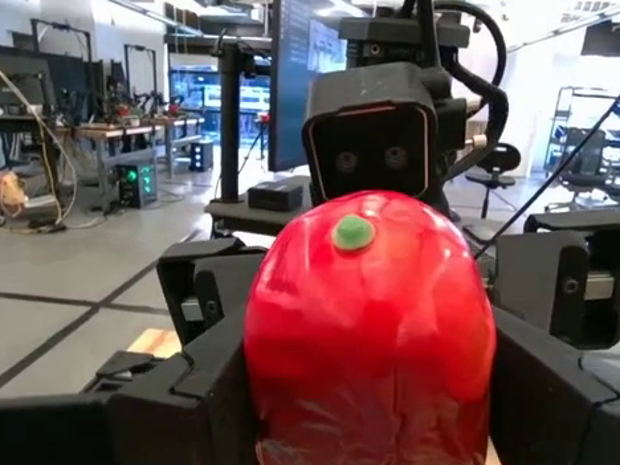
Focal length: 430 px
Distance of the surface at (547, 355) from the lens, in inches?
~3 inches
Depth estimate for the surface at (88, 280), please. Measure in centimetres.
~300 centimetres
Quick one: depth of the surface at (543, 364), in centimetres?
~7 centimetres
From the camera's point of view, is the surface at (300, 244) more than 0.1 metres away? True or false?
false
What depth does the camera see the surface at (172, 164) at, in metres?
~5.52 metres
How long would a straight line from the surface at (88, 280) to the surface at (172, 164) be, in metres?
~2.78 metres
